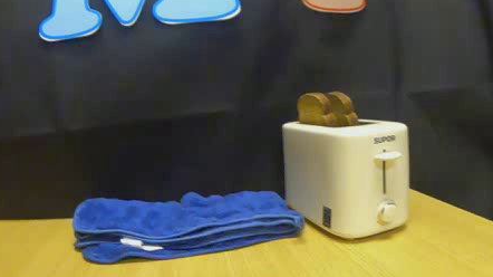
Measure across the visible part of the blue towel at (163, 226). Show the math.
Physical span ≈ 33.0 cm
Edges: (74, 232), (303, 218)
Span in pixels = √((303 - 74)² + (232 - 218)²) = 229 px
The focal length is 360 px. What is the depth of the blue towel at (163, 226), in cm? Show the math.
Depth = focal length × physical span / span in pixels = 360 × 33.0 / 229 = 51.9 cm
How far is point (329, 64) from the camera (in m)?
0.667
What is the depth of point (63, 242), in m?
0.523
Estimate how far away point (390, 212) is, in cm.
42.6
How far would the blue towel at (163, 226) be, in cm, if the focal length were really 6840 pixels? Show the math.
Depth = focal length × physical span / span in pixels = 6840 × 33.0 / 229 = 985.7 cm
